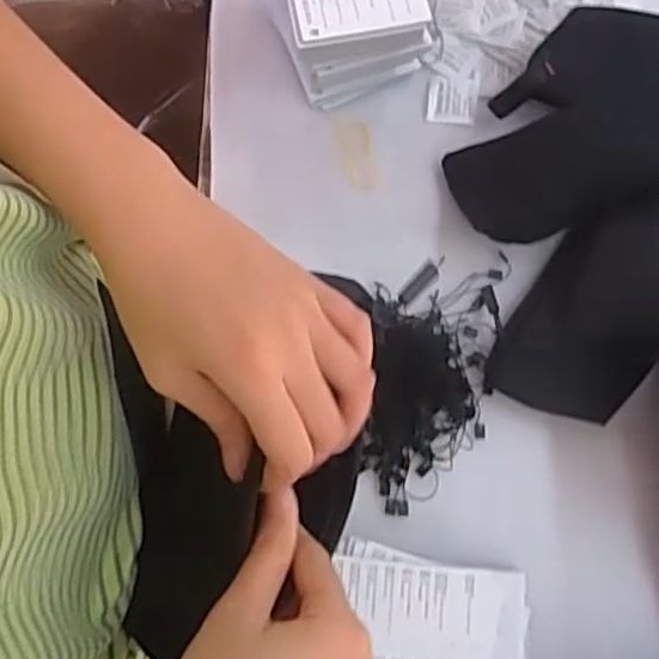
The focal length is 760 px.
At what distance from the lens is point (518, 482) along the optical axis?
56.0cm

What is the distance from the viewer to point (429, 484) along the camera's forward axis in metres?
0.551

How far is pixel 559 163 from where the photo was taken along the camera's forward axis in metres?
0.545

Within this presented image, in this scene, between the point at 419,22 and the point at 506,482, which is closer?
the point at 419,22

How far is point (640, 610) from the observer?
1.778 ft

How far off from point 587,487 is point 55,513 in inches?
14.80

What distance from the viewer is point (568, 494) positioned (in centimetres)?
55.6

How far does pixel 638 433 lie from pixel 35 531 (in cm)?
40.1

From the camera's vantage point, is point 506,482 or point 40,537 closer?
point 40,537

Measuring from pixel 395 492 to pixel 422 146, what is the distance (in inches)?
10.14

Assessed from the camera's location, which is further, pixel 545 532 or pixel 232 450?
pixel 545 532

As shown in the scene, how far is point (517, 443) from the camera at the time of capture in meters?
0.558

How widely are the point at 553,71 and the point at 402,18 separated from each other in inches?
5.33

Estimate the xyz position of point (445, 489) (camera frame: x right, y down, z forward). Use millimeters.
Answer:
(79, 105, 554)

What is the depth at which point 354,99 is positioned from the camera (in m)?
0.594

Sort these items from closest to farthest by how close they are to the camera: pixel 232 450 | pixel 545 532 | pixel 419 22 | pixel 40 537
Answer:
pixel 40 537, pixel 232 450, pixel 419 22, pixel 545 532

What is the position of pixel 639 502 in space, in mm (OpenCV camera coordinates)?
(207, 111, 545)

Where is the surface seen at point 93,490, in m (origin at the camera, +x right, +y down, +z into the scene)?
(-0.100, 0.065, 0.335)

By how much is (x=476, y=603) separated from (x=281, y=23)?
447mm

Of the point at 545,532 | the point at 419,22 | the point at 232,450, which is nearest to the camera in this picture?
the point at 232,450

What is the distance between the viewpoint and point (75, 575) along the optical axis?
0.321 metres

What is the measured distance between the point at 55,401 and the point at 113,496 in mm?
67

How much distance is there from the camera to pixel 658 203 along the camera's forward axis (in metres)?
0.534
